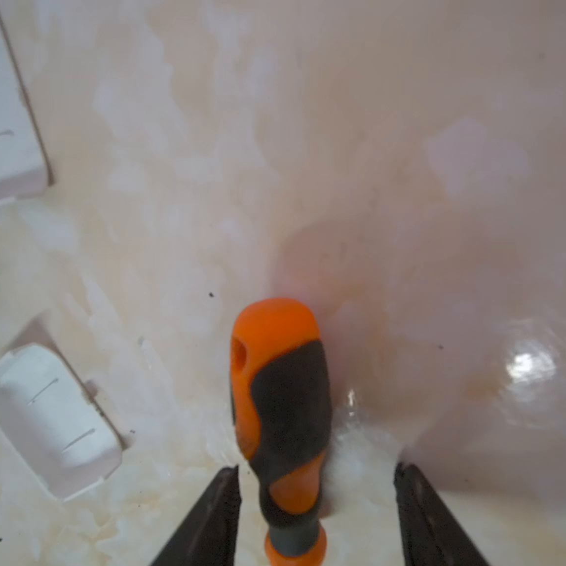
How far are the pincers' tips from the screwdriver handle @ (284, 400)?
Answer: 34 mm.
